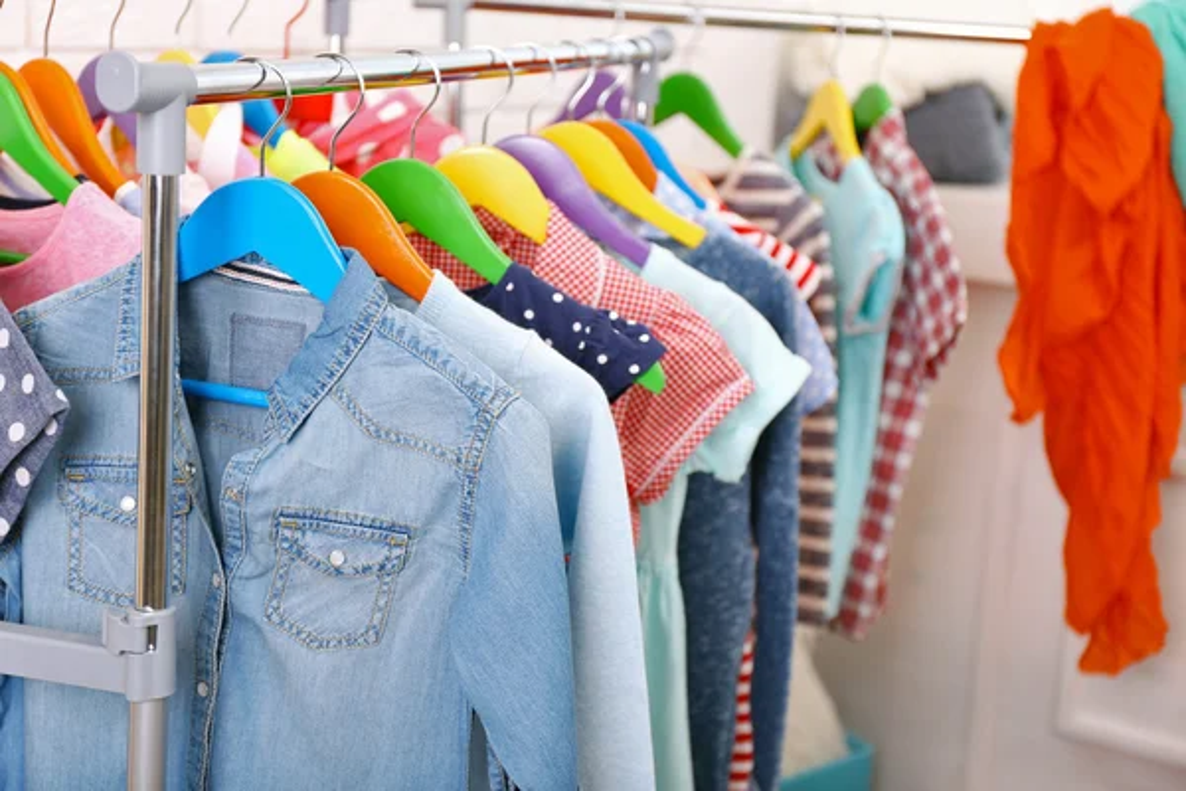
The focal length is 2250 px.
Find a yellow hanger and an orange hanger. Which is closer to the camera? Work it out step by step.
Yellow hanger: pixel (499, 176), depth ≈ 176.0 cm
Orange hanger: pixel (364, 218), depth ≈ 159.5 cm
Compare the depths: 159.5 < 176.0
Closer: orange hanger
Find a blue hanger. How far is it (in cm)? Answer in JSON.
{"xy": [265, 236], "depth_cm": 155.2}
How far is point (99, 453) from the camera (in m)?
1.584
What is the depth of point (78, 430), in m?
1.589
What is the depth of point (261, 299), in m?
1.587
